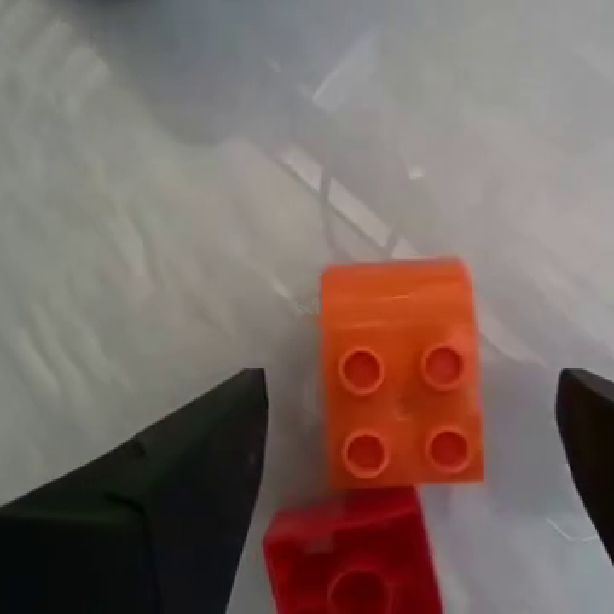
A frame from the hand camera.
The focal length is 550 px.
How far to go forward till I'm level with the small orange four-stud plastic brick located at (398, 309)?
about 0.9 centimetres

